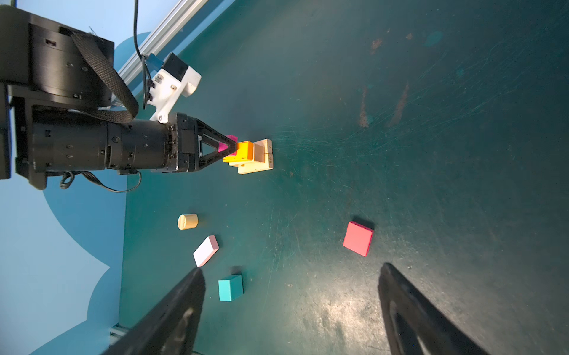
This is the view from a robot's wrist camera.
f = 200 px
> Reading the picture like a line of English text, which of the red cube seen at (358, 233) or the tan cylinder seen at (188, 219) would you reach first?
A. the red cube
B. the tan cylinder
B. the tan cylinder
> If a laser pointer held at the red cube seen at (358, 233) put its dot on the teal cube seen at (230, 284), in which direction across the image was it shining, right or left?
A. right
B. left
B. left
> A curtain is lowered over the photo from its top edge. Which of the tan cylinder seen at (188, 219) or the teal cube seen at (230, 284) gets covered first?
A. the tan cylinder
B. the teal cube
A. the tan cylinder
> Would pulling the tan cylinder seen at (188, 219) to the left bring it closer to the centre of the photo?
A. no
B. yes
A. no
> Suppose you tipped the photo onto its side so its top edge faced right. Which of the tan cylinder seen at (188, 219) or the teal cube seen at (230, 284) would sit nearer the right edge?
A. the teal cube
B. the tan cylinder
B. the tan cylinder
